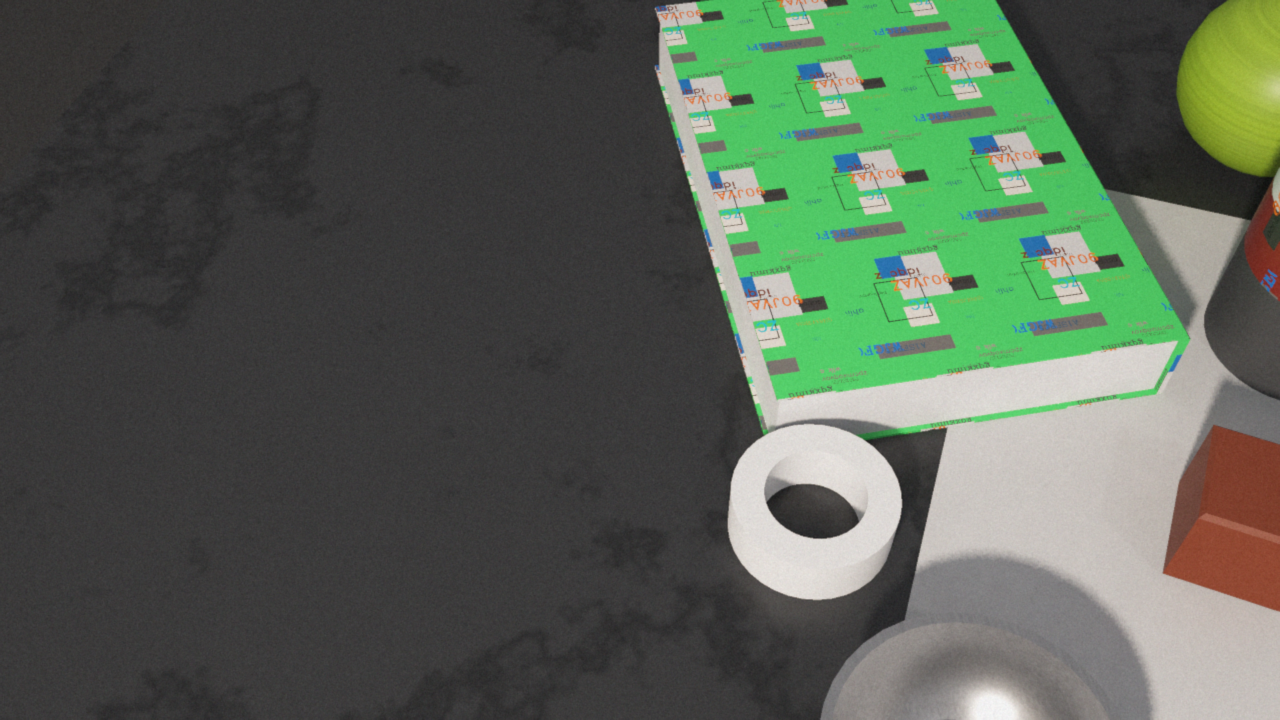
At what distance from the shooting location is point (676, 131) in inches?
20.67

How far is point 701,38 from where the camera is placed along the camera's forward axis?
1.688 feet

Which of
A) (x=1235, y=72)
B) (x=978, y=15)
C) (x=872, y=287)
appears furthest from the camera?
(x=978, y=15)

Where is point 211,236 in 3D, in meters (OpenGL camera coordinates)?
(-0.163, 0.047, -0.491)

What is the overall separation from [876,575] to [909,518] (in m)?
0.024

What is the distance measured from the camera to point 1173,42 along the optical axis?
0.562m

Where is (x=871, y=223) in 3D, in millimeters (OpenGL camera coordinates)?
(81, 48, -451)

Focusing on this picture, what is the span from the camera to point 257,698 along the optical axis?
377mm

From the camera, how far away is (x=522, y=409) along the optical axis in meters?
0.441

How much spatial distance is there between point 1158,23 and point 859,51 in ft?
0.514

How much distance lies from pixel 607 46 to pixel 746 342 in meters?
0.180

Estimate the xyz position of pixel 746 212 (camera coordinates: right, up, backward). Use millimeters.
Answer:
(38, 52, -455)

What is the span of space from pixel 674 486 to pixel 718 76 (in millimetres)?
171

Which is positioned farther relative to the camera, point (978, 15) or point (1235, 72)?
point (978, 15)

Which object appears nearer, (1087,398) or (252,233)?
(1087,398)

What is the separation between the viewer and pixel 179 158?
0.518 metres

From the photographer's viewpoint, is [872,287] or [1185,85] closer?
[872,287]

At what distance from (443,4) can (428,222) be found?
13.6 centimetres

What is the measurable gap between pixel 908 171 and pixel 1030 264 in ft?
0.190

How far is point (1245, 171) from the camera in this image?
1.627 ft

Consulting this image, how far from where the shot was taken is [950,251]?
44.3cm

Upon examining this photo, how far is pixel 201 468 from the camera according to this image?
0.427 m

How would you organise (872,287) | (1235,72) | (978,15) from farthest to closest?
(978,15)
(1235,72)
(872,287)
